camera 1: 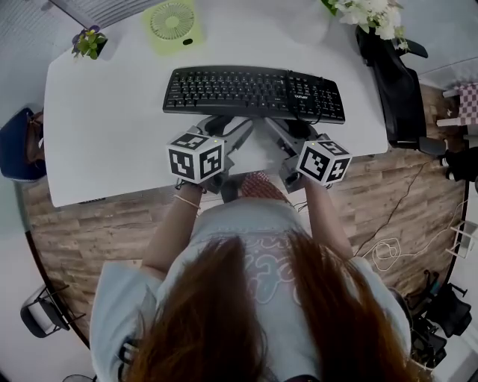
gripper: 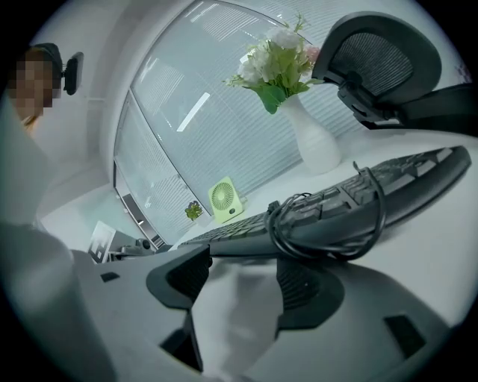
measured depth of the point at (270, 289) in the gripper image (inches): 4.0
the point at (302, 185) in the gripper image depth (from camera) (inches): 10.5
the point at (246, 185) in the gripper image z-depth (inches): 24.2
